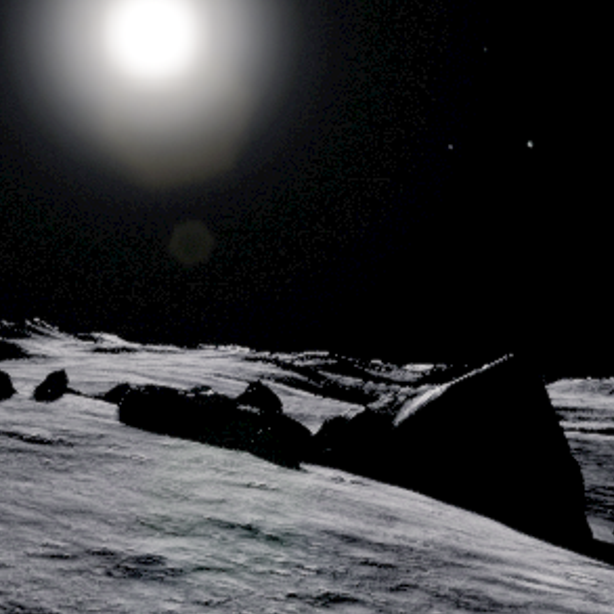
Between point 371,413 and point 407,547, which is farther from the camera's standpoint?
point 371,413

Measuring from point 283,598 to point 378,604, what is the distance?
1.58m

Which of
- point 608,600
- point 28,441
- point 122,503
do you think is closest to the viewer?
point 608,600

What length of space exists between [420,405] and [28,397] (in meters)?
19.3

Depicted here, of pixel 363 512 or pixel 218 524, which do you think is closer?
pixel 218 524

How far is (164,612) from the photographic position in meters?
9.57

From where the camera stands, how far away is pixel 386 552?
14.7 meters

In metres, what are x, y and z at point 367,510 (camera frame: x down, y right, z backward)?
(5.73, 1.50, -19.16)

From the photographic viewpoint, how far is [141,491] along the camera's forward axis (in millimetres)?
16894

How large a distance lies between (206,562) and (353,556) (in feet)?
10.9

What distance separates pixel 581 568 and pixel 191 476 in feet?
33.1

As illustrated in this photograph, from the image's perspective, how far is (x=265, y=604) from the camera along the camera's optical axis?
10.5 meters

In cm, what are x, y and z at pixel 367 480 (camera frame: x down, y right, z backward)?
(670, 204, -2611)

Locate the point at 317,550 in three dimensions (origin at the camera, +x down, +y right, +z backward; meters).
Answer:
(5.08, 0.09, -14.08)

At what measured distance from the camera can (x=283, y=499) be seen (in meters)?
18.2

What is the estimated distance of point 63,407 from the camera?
3089 cm

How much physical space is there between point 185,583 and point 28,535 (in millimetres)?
3560

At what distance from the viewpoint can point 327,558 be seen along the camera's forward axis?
13.6 m

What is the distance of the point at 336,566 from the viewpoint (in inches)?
515

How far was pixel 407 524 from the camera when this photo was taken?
18458 mm

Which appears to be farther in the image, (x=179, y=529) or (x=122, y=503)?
(x=122, y=503)

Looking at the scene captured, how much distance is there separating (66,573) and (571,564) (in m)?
12.4

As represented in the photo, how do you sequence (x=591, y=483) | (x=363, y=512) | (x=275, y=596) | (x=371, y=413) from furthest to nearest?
(x=591, y=483) > (x=371, y=413) > (x=363, y=512) > (x=275, y=596)
